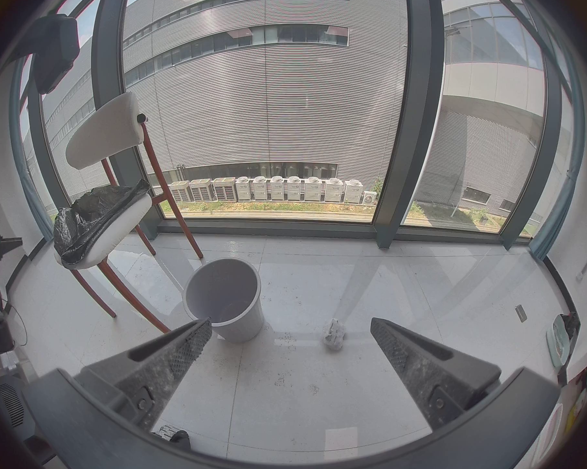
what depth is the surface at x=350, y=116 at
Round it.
about 47cm
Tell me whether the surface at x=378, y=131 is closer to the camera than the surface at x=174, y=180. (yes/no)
yes
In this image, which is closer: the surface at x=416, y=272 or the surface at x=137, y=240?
the surface at x=416, y=272
